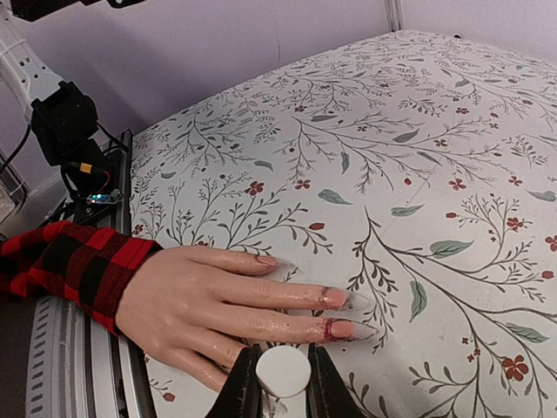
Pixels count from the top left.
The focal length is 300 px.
### Depth of the white brush cap at pixel (283, 370) from the viewer, in inches?
2.9

### I'd like to know which is nearer the camera: the surface at (164, 32) or the surface at (56, 401).
surface at (56, 401)

### Which lies at a shorter distance from the camera: the surface at (206, 22) or the red-and-black plaid sleeve at pixel (70, 270)?
red-and-black plaid sleeve at pixel (70, 270)

### I want to know how far the surface at (478, 92) is from the camera. In inches, please.
12.1

### I'm wondering how far the white brush cap at pixel (283, 370) is from the red-and-black plaid sleeve at pixel (70, 270). In inches, please.
7.8

### Is the surface at (508, 308) nearer the camera than the surface at (483, 207), or is it the reverse?
surface at (508, 308)

### How far is the surface at (318, 357) from where the picture was taken, in inches?
3.2

